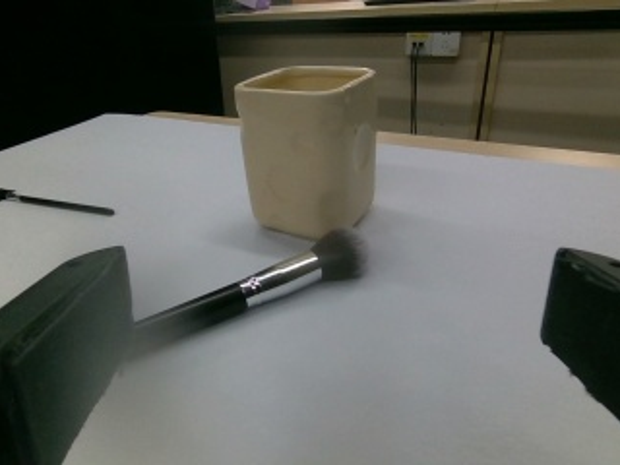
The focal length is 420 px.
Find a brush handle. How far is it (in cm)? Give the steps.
Pixel: (202, 312)
Opposite edges: (182, 303), (193, 332)
Size in pixels = √((193 - 182)² + (332 - 303)²) = 31 px
True size ≈ 1.7 cm
Depth = focal length × true size / size in pixels = 420 × 1.7 / 31 = 23.0 cm
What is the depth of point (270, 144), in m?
0.28
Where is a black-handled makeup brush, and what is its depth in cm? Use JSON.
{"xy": [334, 260], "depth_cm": 26.0}
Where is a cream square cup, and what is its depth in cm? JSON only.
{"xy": [305, 105], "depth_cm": 25.5}
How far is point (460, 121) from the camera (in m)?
1.45
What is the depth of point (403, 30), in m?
1.09
